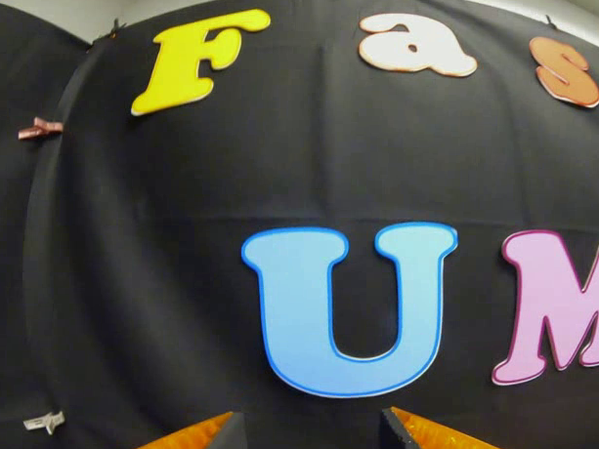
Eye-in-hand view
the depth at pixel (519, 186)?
Around 0.43 m.
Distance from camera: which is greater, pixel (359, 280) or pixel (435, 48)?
Pixel (435, 48) is deeper.
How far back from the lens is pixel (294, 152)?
It's 0.49 m away.
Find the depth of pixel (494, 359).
Close to 0.38 m.
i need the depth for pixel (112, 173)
Maybe 0.53 m.
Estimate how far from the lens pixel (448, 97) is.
It's about 0.48 m away.
